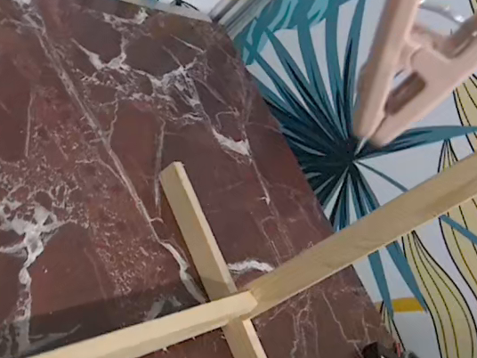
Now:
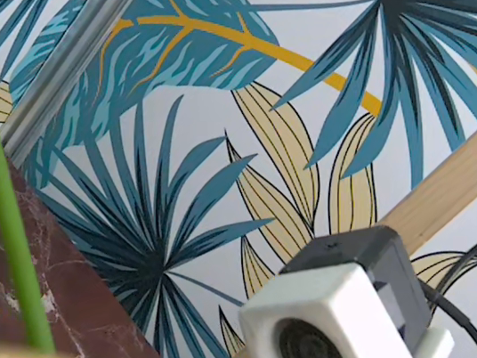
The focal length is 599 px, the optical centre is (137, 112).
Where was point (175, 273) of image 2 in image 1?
[364, 165]
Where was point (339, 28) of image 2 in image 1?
out of view
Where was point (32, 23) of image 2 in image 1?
out of view
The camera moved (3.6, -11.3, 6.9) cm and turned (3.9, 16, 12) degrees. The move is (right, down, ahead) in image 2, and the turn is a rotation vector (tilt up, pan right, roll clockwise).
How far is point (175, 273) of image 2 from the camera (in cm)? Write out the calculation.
Match in image 1: (364, 165)
Lens distortion: small, but non-square pixels can throw off triangulation
Estimated depth ≈ 76.9 cm
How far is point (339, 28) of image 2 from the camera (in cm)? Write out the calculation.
Match in image 1: out of view, so can't triangulate
Estimated depth ≈ 66.0 cm
